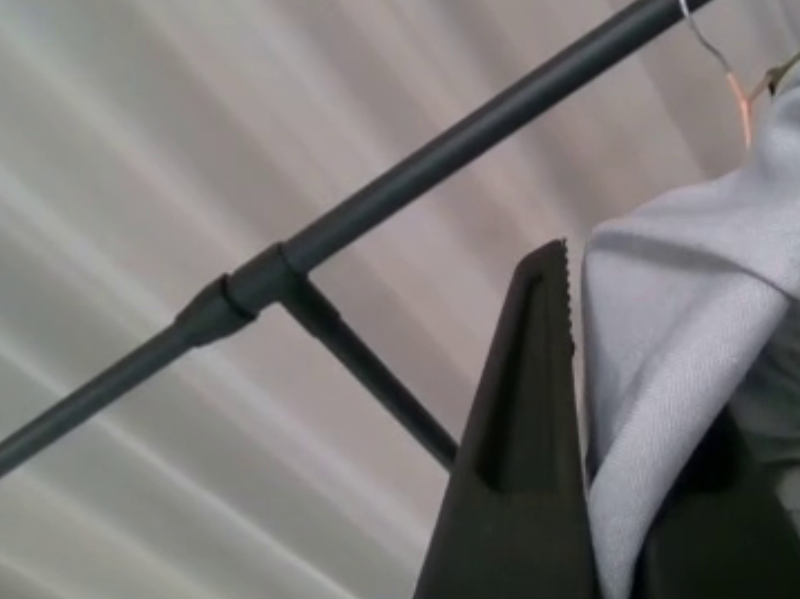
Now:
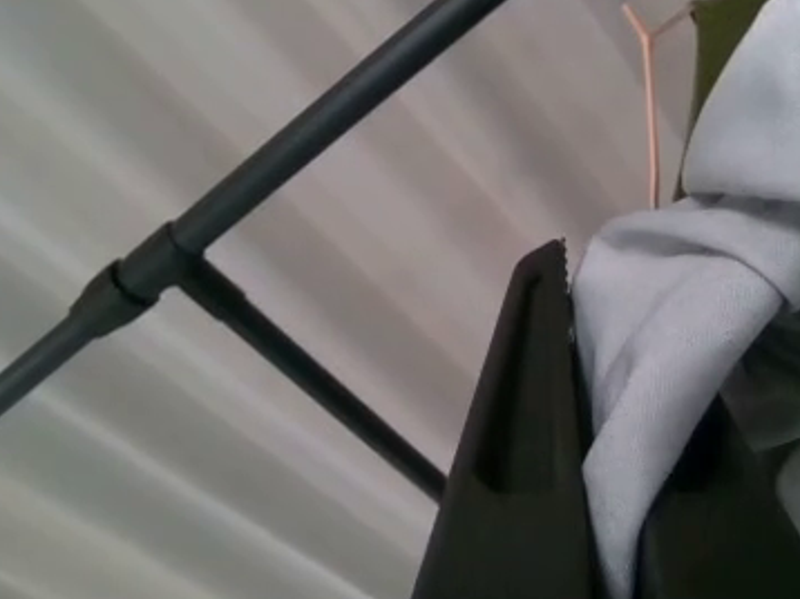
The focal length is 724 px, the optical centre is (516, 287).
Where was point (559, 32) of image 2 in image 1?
hidden
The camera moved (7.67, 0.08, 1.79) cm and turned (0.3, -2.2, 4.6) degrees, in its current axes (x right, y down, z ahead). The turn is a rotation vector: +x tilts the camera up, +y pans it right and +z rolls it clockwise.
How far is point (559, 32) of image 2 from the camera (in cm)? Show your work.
Same point in image 1: hidden, so can't triangulate
Estimated depth ~ 105.1 cm
